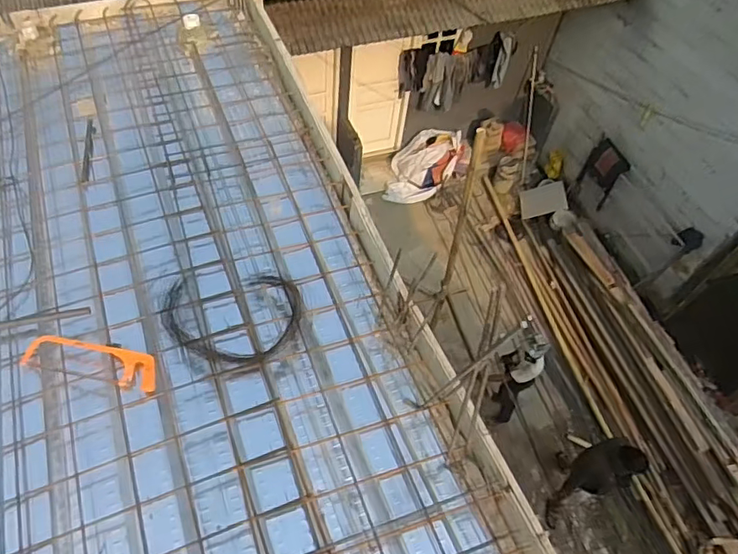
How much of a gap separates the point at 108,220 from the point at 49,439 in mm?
916

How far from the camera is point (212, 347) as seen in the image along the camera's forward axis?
172.4cm

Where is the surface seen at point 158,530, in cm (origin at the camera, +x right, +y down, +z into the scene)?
(-57.7, 69.4, 140.4)

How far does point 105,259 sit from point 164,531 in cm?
106.2

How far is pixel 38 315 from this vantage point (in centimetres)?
179.3

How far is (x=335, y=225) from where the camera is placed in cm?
223.9

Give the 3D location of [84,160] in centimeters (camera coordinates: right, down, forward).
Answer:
(-129.5, -52.9, 229.8)

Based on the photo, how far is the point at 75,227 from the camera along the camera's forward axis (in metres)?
2.06

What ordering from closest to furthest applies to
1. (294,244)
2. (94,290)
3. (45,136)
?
(94,290) < (294,244) < (45,136)

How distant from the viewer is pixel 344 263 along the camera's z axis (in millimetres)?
2126

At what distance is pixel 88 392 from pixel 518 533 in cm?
138.3

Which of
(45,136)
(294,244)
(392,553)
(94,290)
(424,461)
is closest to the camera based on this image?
(392,553)

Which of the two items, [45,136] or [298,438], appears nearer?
[298,438]

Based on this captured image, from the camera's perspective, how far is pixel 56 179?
2.22 metres

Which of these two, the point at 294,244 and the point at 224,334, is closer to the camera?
the point at 224,334

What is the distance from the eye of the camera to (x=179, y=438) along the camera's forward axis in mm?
1563

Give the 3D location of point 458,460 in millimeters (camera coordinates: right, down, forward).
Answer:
(263, 549, 1616)

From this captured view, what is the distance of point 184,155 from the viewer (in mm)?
2371

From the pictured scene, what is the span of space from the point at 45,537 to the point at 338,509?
0.82 m

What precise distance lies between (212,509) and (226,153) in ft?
5.21

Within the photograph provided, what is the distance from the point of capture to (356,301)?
2013mm

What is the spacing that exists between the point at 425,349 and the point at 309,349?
1.355 feet

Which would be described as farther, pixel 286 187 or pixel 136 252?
pixel 286 187
